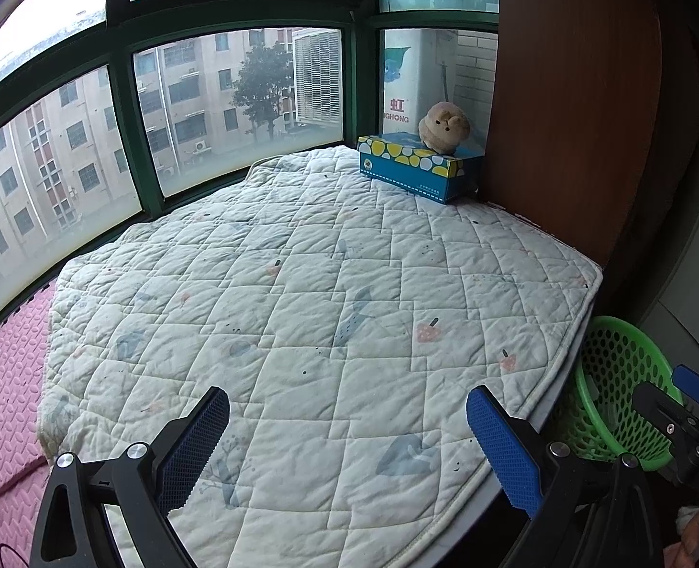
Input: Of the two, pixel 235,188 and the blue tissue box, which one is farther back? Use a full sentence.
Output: Checking pixel 235,188 against the blue tissue box, the farther from the camera turns out to be pixel 235,188.
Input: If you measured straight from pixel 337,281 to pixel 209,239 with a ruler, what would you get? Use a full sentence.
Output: Pixel 209,239 lies at a distance from pixel 337,281 of about 248 millimetres.
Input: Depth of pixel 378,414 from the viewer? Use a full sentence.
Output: Looking through the camera, pixel 378,414 is about 229 millimetres away.
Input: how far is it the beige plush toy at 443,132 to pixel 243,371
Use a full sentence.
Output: As the crow flies, the beige plush toy at 443,132 to pixel 243,371 is 473 millimetres.
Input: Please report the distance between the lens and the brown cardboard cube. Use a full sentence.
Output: I can't find the brown cardboard cube in this picture.
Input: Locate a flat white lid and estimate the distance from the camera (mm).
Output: This image doesn't seem to have a flat white lid in it.
